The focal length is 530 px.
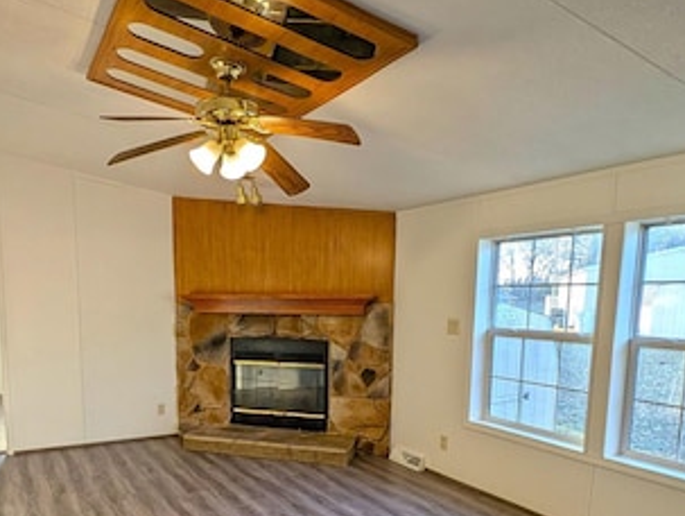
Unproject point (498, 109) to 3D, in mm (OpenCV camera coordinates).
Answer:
(688, -622, 2795)

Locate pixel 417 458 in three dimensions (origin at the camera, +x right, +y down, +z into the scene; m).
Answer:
(0.61, 1.74, 4.36)

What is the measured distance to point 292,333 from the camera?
490 cm

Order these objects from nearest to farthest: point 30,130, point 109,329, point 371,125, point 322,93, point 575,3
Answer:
1. point 575,3
2. point 322,93
3. point 371,125
4. point 30,130
5. point 109,329

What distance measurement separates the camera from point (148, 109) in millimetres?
3300

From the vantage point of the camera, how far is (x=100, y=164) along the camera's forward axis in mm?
4400

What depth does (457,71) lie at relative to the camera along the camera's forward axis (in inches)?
97.4

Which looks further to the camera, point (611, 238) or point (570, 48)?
point (611, 238)

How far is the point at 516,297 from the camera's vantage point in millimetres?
4032

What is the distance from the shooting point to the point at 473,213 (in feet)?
13.9

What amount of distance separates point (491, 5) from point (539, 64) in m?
0.44

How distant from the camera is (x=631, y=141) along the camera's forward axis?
9.92 ft

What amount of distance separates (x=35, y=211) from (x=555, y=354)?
426 cm

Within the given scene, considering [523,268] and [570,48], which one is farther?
[523,268]

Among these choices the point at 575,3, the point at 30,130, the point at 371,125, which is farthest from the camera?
the point at 30,130

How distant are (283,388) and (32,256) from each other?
2.52 meters

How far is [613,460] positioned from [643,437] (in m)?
0.21

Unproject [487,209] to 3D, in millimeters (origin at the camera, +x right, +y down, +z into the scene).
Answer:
(990, -264, 4142)

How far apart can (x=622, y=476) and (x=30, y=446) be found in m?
4.57

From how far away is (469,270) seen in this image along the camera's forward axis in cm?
422

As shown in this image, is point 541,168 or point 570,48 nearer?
point 570,48

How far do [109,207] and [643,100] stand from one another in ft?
13.3

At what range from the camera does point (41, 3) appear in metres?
2.25
